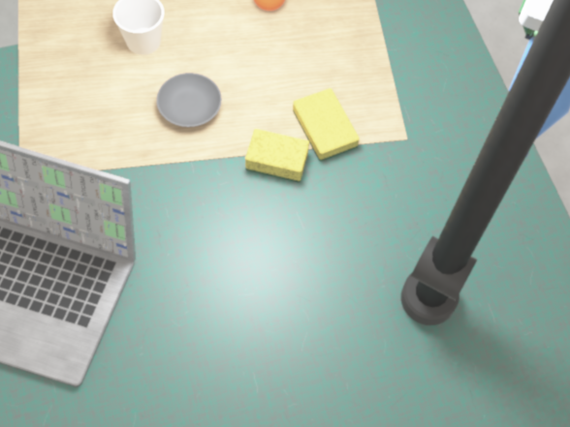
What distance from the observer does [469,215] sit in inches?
43.05

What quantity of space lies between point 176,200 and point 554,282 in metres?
0.62

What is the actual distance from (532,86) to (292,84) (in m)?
0.68

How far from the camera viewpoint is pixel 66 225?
4.365ft

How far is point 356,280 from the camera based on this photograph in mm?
1366

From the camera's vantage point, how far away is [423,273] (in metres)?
1.22

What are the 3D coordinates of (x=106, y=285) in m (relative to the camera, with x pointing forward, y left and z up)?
(1.336, 0.272, -0.109)

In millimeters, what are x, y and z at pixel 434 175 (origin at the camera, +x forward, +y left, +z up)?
(1455, -253, 64)

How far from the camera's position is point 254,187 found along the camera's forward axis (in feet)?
4.70

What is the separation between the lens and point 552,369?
51.57 inches

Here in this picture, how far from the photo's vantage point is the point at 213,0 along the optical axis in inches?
63.09

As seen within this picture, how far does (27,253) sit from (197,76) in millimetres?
411

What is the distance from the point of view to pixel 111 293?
4.365ft
